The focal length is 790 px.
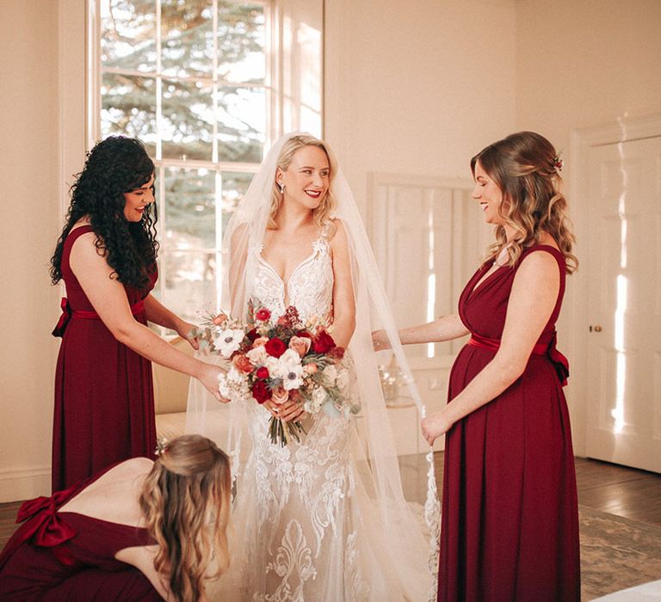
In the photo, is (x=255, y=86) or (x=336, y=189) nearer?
(x=336, y=189)

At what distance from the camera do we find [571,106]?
680 cm

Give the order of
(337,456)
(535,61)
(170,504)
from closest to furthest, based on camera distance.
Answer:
1. (170,504)
2. (337,456)
3. (535,61)

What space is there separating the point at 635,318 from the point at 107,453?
462 centimetres

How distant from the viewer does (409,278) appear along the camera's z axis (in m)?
6.95

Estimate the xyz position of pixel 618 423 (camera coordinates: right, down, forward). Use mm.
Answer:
(2356, 1004, 6430)

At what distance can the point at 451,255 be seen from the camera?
23.5 feet

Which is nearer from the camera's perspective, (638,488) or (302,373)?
(302,373)

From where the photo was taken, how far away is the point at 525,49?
7277 mm

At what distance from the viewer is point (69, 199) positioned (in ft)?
17.0

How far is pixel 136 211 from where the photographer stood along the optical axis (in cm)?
308

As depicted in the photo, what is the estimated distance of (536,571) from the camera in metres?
2.50

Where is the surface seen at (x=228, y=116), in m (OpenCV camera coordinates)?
(-0.80, -1.45, 6.16)

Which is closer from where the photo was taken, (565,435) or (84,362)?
(565,435)

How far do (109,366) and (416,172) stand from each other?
4302mm

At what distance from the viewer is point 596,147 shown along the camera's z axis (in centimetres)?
662

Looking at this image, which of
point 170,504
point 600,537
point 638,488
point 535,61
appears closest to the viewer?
point 170,504

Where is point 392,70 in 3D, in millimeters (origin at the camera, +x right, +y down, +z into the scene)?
(524, -1968, 6691)

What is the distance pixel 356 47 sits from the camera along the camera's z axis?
256 inches

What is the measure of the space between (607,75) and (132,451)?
5148mm

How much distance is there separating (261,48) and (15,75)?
1961 mm

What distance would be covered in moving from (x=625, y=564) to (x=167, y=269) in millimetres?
3739

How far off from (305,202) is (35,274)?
2.80m
